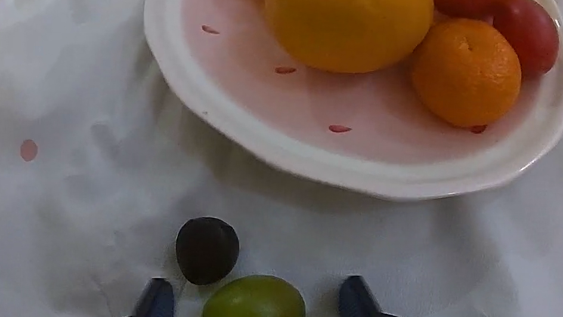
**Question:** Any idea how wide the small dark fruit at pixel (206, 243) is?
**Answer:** 2.2 cm.

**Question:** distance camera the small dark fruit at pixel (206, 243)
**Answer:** 12.2 cm.

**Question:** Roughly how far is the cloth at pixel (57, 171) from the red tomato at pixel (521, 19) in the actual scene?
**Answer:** 20.9 cm.

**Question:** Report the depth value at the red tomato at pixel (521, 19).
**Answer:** 10.8 cm.

